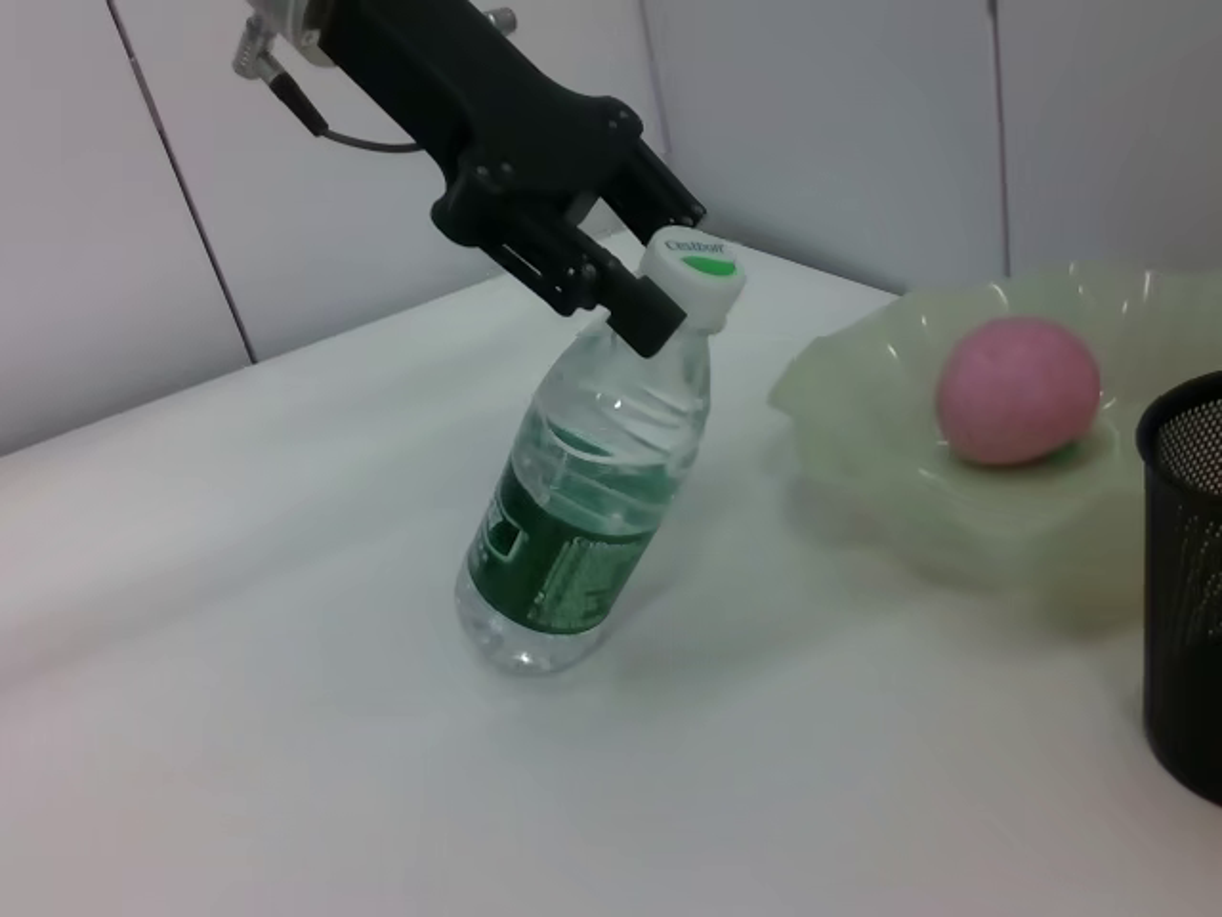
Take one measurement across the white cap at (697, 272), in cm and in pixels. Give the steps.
True size ≈ 3.5 cm
Edges: (658, 233), (732, 307)
Apparent size = √((732 − 658)² + (307 − 233)²) = 105 px
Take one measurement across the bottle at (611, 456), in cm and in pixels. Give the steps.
True size ≈ 5.8 cm
Edges: (527, 414), (676, 488)
Apparent size = √((676 − 527)² + (488 − 414)²) = 166 px
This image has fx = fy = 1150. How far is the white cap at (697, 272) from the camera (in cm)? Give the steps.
Depth = focal length × true size / apparent size = 1150 × 3.5 / 105 = 38.3 cm
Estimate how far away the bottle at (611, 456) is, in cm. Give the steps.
Depth = focal length × true size / apparent size = 1150 × 5.8 / 166 = 40.2 cm
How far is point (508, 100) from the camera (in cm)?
36.4
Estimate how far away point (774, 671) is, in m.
0.426
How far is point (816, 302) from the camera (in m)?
0.725
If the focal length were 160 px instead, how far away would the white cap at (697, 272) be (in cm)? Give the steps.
Depth = focal length × true size / apparent size = 160 × 3.5 / 105 = 5.3 cm
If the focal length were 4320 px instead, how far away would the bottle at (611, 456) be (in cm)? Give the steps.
Depth = focal length × true size / apparent size = 4320 × 5.8 / 166 = 150.9 cm
